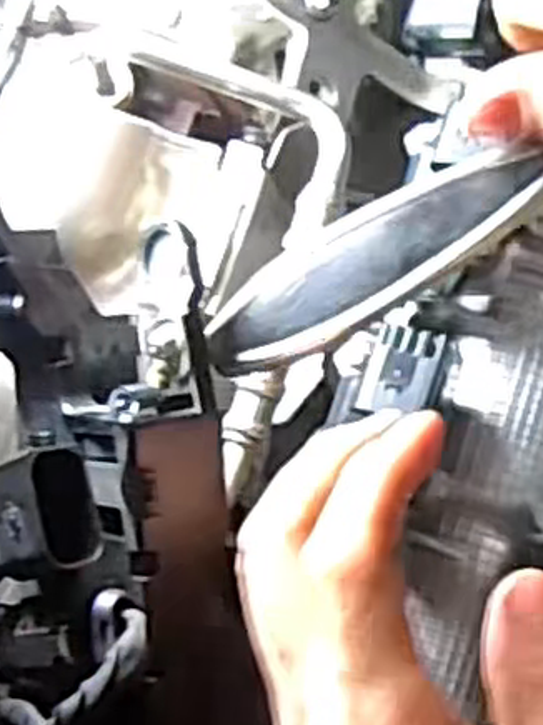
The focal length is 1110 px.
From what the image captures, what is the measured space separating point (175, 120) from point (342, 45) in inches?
3.02

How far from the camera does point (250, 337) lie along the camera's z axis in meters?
0.328

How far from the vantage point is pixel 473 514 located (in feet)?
1.411

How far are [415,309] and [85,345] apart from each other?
16.6cm

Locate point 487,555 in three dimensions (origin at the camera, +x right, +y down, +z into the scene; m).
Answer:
(0.080, 0.072, 0.429)

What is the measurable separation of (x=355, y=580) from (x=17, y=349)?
0.423 ft

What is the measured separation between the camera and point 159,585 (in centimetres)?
29.9

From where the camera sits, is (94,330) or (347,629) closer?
(347,629)

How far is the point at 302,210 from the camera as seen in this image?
0.378 meters

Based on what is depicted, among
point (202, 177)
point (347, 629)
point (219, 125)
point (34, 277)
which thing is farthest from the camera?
point (219, 125)

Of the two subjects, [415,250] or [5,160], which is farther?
[5,160]

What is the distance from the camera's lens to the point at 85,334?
316 millimetres

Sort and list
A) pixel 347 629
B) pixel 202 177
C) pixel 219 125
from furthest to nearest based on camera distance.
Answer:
pixel 219 125, pixel 202 177, pixel 347 629

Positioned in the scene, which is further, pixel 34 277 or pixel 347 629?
pixel 34 277

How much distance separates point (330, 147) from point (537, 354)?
0.125m

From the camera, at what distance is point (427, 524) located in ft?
1.401

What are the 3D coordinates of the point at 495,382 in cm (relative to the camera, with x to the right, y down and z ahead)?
(8.5, 0.8, 44.2)

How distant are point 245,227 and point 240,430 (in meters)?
0.082

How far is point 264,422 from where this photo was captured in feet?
1.205

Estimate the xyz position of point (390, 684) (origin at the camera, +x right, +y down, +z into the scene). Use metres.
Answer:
(0.026, 0.070, 0.248)

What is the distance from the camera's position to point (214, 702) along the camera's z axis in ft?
1.045

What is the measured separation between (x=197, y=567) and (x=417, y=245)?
109 mm

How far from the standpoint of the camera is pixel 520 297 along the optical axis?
1.469 feet
